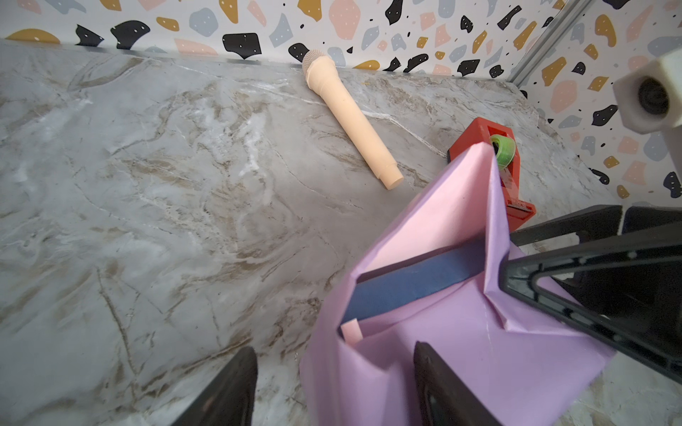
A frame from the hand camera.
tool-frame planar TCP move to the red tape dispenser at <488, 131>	right by 0.21 m, then up by 0.05 m
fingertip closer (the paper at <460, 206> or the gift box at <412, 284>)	the gift box
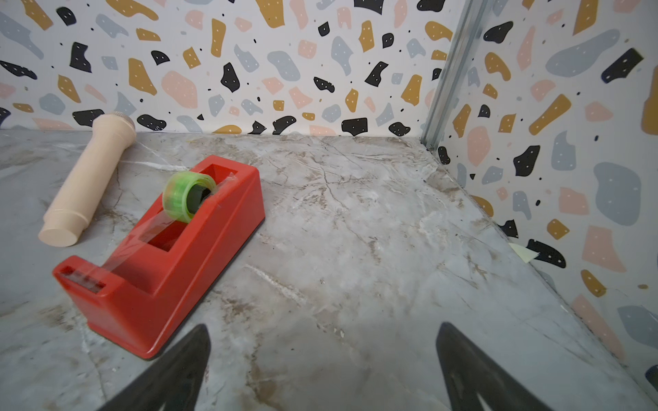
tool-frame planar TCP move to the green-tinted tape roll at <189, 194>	left by 0.11 m, then up by 0.01 m
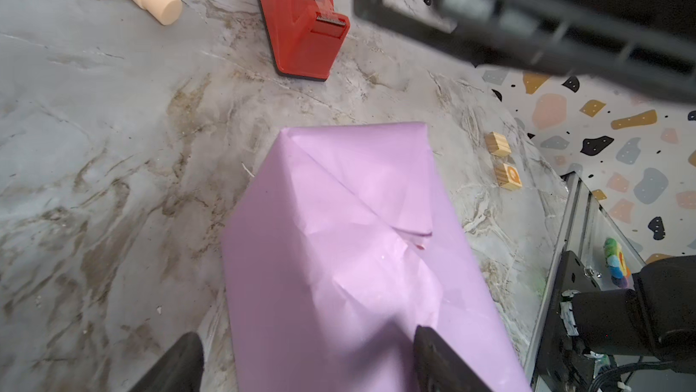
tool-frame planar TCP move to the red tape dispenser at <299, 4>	left by 0.00 m, then up by 0.11 m
